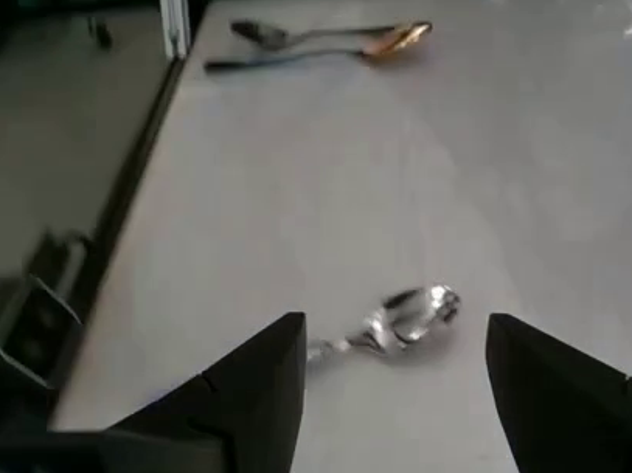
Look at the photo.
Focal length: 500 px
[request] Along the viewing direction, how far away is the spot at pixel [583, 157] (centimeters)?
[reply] roughly 32.3 centimeters
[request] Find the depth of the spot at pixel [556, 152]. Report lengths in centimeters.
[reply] roughly 32.9 centimeters
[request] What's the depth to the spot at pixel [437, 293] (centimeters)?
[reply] roughly 24.4 centimeters
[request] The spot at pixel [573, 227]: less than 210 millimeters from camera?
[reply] no
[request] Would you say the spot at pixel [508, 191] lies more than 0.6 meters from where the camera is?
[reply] no
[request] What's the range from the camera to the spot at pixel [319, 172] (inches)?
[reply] roughly 13.8 inches
